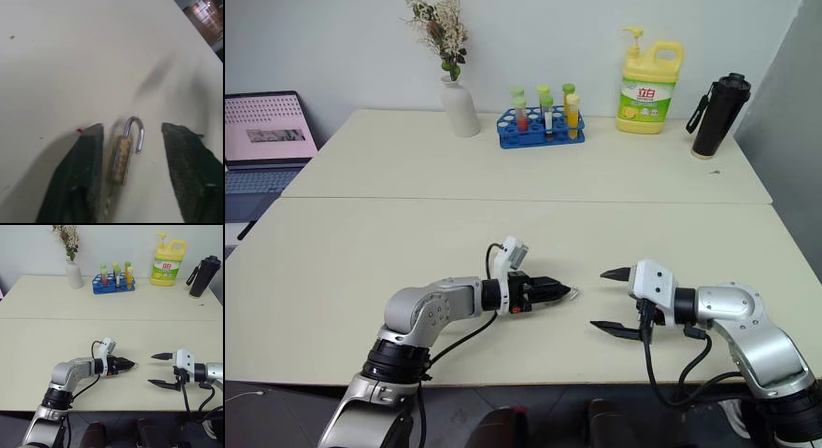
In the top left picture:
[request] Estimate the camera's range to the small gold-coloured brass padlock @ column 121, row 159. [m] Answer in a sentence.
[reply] The estimated depth of the small gold-coloured brass padlock @ column 121, row 159 from the camera is 0.114 m.
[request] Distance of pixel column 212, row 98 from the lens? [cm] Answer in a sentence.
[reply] The camera sees pixel column 212, row 98 at a depth of 30.0 cm.
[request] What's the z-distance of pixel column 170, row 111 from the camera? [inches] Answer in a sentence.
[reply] The camera is separated from pixel column 170, row 111 by 7.8 in.
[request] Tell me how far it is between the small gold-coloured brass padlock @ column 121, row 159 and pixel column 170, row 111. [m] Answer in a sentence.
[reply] The small gold-coloured brass padlock @ column 121, row 159 and pixel column 170, row 111 are 0.105 m apart.
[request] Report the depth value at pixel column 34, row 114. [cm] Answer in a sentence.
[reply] From the viewpoint of this photo, pixel column 34, row 114 is 10.4 cm away.
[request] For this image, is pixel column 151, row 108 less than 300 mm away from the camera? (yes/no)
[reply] yes
